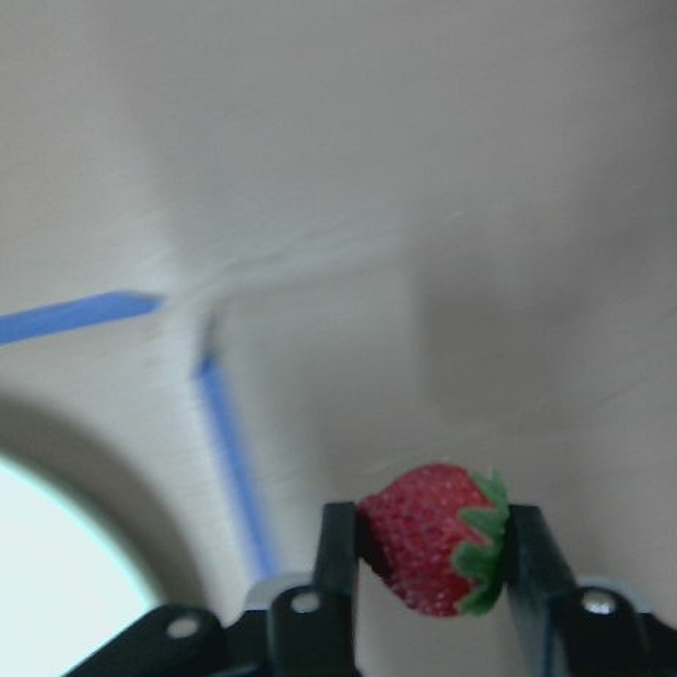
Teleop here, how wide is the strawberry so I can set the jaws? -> 2.9 centimeters.
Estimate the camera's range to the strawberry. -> 14.9 centimeters.
